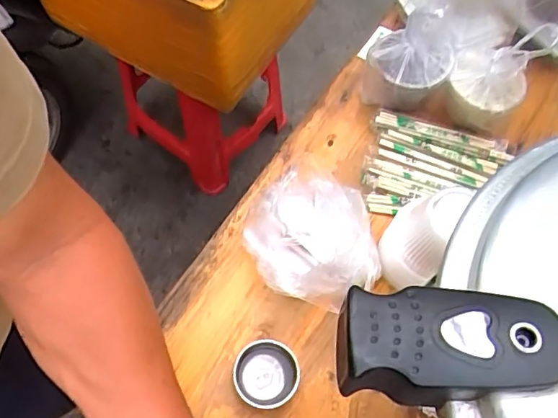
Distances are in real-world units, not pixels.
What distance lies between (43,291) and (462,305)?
275mm

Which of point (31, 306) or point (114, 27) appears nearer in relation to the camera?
point (31, 306)

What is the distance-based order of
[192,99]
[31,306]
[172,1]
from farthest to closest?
[192,99] → [172,1] → [31,306]

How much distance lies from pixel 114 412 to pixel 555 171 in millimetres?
359

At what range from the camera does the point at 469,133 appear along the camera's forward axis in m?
0.778

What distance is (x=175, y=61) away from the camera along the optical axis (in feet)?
3.321

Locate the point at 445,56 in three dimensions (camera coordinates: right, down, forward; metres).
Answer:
(0.233, -0.213, 0.725)

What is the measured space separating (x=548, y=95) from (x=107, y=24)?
85.1 centimetres

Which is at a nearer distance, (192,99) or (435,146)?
(435,146)

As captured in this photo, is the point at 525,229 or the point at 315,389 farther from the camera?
the point at 315,389

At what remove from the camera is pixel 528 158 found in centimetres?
34.0

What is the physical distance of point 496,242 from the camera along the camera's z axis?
0.308 metres

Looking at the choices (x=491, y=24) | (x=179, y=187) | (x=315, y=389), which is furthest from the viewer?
(x=179, y=187)

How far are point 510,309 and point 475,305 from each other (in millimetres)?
17

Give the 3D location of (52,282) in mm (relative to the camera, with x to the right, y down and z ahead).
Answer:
(-157, 51, 362)

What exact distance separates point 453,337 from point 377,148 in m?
0.541

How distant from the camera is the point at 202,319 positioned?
644mm

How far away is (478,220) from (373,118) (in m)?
0.476

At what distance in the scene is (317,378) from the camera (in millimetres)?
619

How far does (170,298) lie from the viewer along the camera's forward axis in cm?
66.0

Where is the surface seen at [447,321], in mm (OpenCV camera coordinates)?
(83, 55, 255)

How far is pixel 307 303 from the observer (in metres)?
0.636

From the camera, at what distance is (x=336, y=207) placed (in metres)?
0.635
